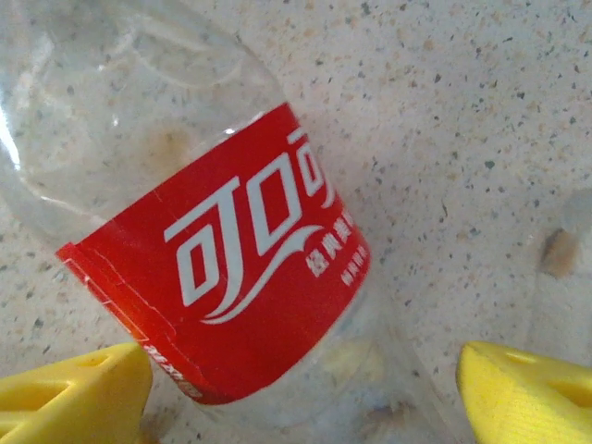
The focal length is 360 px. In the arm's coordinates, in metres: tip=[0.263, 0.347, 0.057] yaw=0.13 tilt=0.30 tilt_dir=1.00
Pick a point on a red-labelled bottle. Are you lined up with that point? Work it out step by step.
Red-labelled bottle: pixel (231, 297)
Where the gripper would land: (278, 290)
Gap right in the picture ≈ -0.017 m
Gap up in the picture ≈ 0.025 m
Picture right, in the arm's axes = (cos(yaw), sin(yaw)) = (cos(0.13), sin(0.13)) = (0.992, 0.130)
Picture up, in the arm's axes = (-sin(yaw), cos(yaw)) = (-0.130, 0.992)
Move = gap right * picture right + gap up * picture up = -0.017 * (0.992, 0.130) + 0.025 * (-0.130, 0.992) = (-0.020, 0.023) m
New position = tip + move = (0.263, 0.347) + (-0.020, 0.023) = (0.243, 0.370) m
Distance to move = sqrt((-0.020)^2 + 0.023^2) = 0.030 m
Lined up (within 0.02 m)? 0.030 >= 0.02, so no
